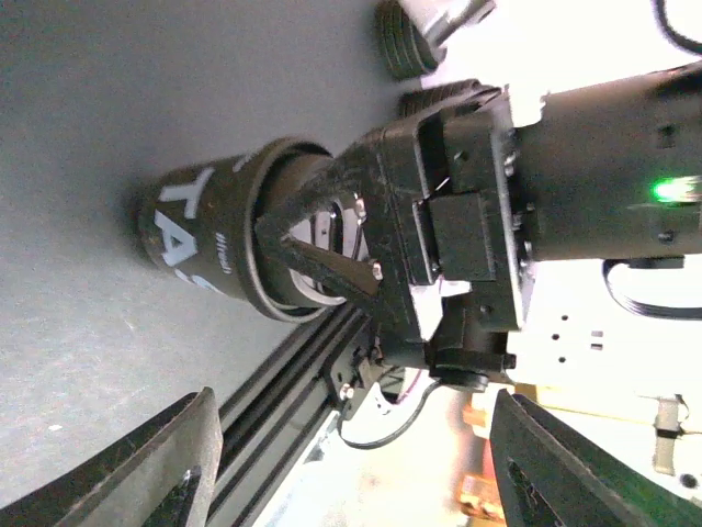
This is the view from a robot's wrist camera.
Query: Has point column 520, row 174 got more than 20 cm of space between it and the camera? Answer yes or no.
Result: no
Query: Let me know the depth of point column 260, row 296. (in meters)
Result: ~0.18 m
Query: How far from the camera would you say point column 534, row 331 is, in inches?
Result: ~14 in
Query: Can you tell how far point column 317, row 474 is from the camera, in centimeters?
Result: ~39 cm
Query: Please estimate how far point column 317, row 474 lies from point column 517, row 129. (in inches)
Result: ~14 in
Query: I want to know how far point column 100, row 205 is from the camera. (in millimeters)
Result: ~221 mm
